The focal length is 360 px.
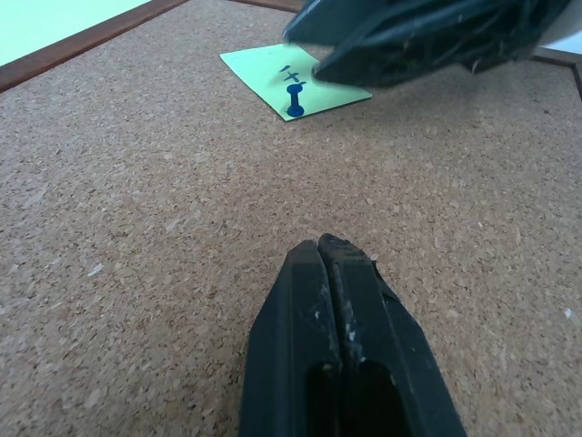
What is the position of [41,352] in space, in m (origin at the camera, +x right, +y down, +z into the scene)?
(-0.060, 0.032, 0.085)

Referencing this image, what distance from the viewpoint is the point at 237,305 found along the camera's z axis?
3.78 inches

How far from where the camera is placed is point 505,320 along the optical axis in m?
0.097

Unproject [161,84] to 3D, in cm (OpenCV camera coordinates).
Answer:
(-6.4, -6.8, 17.4)

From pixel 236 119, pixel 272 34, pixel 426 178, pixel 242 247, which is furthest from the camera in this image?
pixel 272 34

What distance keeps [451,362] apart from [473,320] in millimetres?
15

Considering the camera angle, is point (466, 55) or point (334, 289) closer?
point (334, 289)

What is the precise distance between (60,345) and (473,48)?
16.6 centimetres

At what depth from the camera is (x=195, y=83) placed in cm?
17.6

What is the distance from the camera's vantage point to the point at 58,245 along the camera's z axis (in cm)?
10.7

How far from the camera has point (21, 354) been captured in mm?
85

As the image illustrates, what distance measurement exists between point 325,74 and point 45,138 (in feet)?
0.375

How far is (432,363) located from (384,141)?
107 millimetres

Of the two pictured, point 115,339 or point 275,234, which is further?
point 275,234

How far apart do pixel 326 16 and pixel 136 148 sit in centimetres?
9.3

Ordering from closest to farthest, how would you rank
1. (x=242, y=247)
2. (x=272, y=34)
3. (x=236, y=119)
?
(x=242, y=247), (x=236, y=119), (x=272, y=34)

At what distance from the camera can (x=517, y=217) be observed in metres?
0.124

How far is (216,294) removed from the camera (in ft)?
0.321

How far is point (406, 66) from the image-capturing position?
138 mm

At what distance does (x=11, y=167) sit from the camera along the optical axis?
0.129 m

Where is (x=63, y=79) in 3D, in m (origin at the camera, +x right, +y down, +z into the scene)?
(-0.112, -0.070, 0.174)

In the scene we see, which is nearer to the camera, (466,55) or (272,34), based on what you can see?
(466,55)

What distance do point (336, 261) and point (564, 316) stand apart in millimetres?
69
